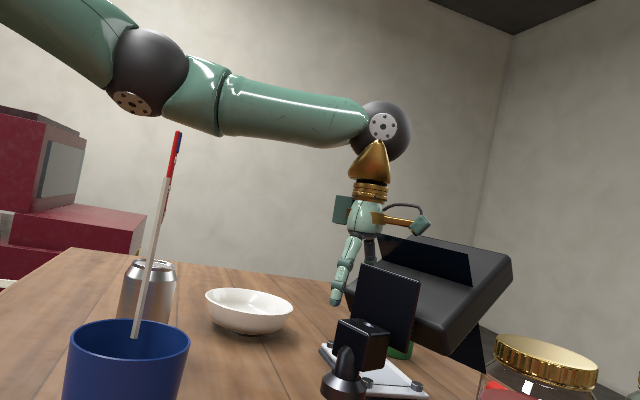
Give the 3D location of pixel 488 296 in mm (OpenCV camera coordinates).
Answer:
(141, 81, 343)

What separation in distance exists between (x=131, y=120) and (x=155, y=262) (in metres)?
4.221

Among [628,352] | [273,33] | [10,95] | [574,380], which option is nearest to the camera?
[574,380]

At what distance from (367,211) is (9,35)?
4852mm

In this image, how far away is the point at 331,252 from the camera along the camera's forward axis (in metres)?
5.066

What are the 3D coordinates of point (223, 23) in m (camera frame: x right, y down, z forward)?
(-1.062, -1.943, 4.516)

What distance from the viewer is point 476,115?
18.552 ft

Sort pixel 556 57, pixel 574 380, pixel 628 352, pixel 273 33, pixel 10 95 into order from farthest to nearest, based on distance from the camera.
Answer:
pixel 556 57 > pixel 273 33 > pixel 10 95 > pixel 628 352 > pixel 574 380

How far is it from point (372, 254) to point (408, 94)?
16.919 feet

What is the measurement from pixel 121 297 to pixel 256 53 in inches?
178.90

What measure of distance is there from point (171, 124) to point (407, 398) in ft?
14.301

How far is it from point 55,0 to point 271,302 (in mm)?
563

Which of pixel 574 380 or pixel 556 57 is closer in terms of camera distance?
pixel 574 380

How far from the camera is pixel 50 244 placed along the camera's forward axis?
209.4 centimetres

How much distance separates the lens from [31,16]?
1.109 ft

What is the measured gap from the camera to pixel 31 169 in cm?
206.8

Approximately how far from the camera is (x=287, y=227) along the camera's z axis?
4869mm

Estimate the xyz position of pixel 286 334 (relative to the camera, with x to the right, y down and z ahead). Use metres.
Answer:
(-0.059, 0.235, 0.716)

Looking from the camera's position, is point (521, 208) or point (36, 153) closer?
point (36, 153)

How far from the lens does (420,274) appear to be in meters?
0.372

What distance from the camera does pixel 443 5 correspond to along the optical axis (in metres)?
5.370

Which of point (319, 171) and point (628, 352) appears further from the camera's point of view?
point (319, 171)

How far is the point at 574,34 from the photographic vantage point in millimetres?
4820
